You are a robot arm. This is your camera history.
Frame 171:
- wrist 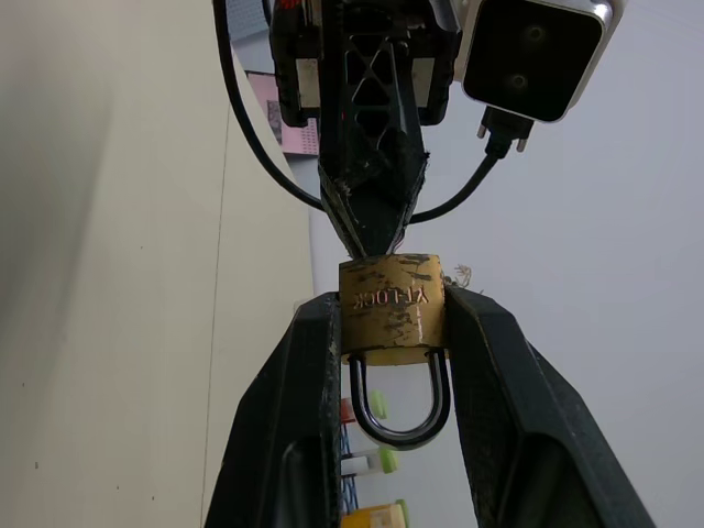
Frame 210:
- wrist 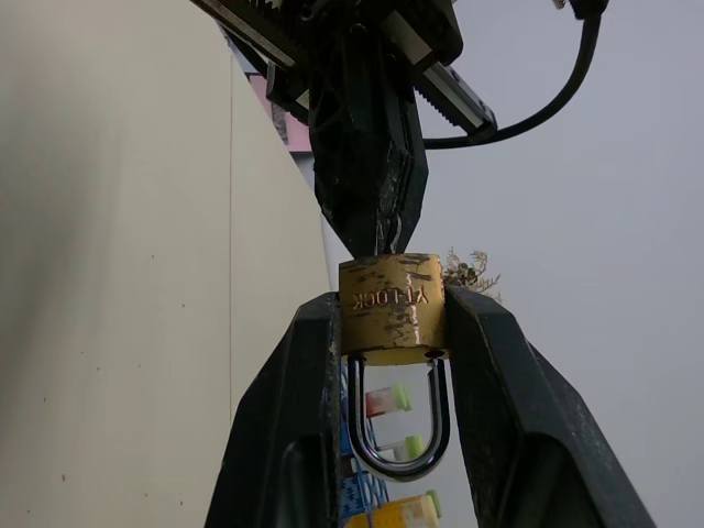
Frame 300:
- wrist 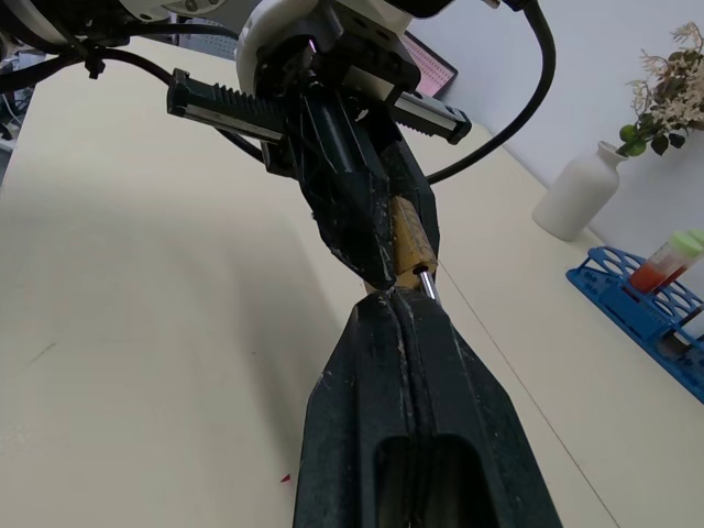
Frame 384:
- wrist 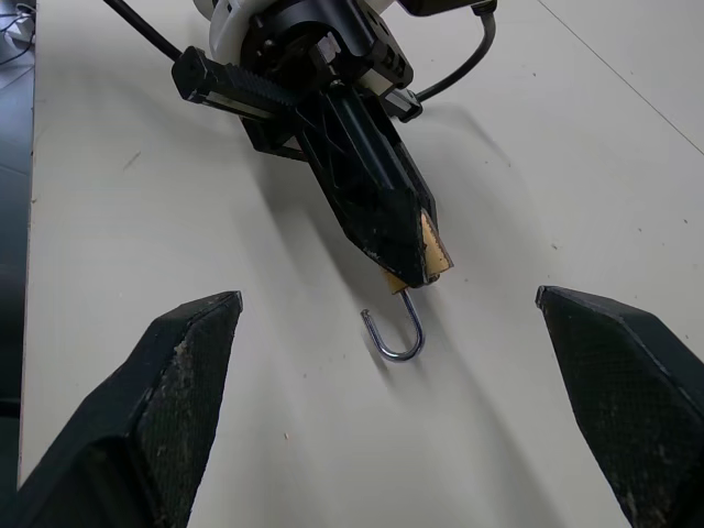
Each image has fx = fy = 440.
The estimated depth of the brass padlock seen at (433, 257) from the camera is 142 millimetres.
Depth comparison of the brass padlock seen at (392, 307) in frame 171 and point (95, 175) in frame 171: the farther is point (95, 175) in frame 171.
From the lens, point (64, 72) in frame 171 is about 283 millimetres away.
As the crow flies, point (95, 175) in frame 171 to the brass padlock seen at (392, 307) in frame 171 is 274 millimetres.
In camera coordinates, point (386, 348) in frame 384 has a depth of 176 millimetres.
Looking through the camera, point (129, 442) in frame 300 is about 218 millimetres away.
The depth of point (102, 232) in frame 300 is 315 millimetres.
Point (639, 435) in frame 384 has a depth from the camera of 68 millimetres.
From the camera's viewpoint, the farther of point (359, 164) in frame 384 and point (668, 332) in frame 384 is point (359, 164) in frame 384.
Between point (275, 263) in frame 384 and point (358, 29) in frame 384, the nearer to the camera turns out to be point (358, 29) in frame 384.
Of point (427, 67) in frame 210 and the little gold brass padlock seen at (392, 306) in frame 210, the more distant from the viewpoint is point (427, 67) in frame 210.
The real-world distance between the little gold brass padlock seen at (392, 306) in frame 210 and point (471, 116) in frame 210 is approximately 95 millimetres.
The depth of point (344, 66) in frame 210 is 122 millimetres.
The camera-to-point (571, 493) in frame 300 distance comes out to 308 millimetres.
